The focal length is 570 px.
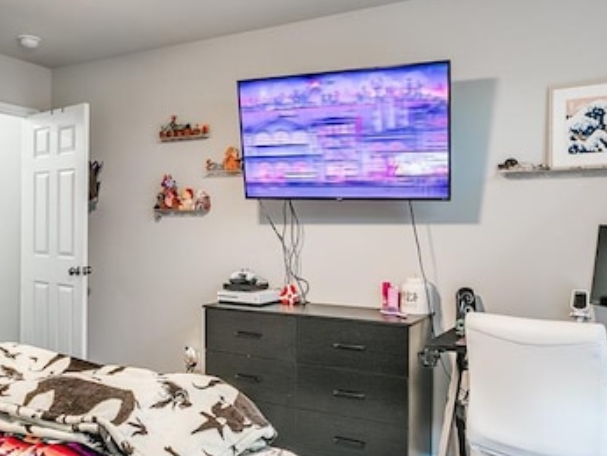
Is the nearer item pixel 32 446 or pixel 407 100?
pixel 32 446

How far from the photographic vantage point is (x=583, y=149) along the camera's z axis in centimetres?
273

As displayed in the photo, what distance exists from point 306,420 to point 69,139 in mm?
2480

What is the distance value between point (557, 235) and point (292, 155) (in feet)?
4.79

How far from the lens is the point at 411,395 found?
2.79 m

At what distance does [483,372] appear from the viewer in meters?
2.22

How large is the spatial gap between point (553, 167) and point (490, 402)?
123cm

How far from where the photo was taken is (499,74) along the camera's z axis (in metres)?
2.96

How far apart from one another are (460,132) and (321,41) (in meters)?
1.03

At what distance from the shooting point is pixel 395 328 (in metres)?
2.79

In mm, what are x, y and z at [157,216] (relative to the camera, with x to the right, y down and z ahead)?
(-1045, -83, 4051)

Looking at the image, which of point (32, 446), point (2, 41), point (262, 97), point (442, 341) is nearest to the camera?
point (32, 446)

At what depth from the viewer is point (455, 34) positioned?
3062mm

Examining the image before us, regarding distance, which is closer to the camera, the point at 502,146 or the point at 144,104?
the point at 502,146

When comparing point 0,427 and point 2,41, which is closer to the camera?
point 0,427

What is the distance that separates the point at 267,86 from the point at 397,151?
85cm

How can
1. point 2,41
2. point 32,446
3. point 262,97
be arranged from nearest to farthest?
point 32,446
point 262,97
point 2,41

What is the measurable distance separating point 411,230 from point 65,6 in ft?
7.69

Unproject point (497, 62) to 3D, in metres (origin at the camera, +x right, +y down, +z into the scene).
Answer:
(1.02, -0.87, 2.96)

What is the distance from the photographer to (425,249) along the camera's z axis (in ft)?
10.3

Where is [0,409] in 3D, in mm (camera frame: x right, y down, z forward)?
(-824, 494, 1553)

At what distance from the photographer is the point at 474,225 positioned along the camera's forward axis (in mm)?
3034

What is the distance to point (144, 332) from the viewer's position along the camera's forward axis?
4.11 meters
